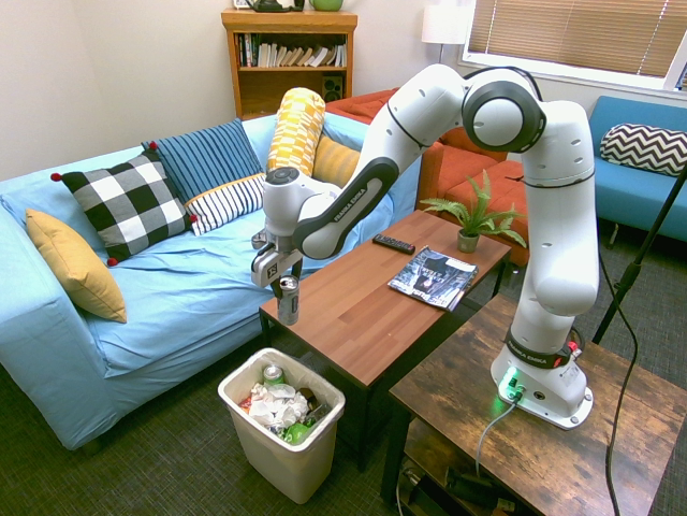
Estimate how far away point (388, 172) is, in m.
0.744
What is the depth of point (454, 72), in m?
0.698
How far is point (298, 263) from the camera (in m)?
1.064
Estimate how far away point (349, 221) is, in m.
0.796
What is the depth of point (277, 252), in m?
0.953
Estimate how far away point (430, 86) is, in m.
0.690
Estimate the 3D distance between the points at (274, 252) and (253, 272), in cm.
6.4
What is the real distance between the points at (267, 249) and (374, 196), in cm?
29.1
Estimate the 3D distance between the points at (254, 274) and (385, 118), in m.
0.440
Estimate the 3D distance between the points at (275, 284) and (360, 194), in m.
0.374
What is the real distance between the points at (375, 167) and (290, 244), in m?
0.291
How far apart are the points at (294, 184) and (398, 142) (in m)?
0.227
